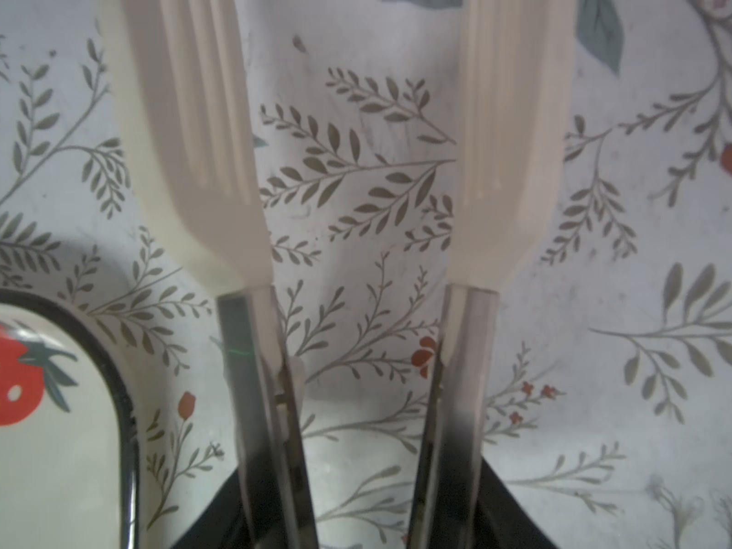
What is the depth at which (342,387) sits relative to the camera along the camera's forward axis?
10.9 centimetres

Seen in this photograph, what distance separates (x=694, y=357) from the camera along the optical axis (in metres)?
0.099

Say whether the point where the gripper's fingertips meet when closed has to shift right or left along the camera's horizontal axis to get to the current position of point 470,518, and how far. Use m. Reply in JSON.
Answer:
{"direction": "right", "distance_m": 0.023}

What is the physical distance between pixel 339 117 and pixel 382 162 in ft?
0.067

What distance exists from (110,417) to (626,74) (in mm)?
207

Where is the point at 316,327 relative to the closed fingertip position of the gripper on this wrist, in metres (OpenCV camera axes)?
(-0.016, -0.031, 0.013)

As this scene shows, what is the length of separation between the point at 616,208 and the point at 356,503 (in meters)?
0.129

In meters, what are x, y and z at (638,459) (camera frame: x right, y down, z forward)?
(0.090, 0.057, 0.103)

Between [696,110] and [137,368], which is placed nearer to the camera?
[696,110]

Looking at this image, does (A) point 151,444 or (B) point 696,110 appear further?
(A) point 151,444

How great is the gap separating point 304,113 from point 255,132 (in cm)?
1.8

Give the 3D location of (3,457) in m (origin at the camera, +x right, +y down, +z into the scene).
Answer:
(-0.140, 0.066, 0.119)

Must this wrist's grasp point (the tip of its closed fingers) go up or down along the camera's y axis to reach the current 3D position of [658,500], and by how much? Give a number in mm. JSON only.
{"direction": "down", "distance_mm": 21}

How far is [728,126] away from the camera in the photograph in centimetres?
9.4

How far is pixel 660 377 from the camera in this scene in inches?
3.95

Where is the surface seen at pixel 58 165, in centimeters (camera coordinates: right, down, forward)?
(-11.5, -3.8, 11.3)

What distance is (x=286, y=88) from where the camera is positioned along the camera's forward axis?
0.104 metres

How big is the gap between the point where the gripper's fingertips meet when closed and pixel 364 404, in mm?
15

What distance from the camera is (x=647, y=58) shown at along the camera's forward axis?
0.094m

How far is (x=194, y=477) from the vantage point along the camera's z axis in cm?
11.6

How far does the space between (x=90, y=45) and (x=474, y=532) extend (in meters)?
0.184

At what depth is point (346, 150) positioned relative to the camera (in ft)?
0.340

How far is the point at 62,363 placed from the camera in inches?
4.45

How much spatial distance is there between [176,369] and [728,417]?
18.7 centimetres
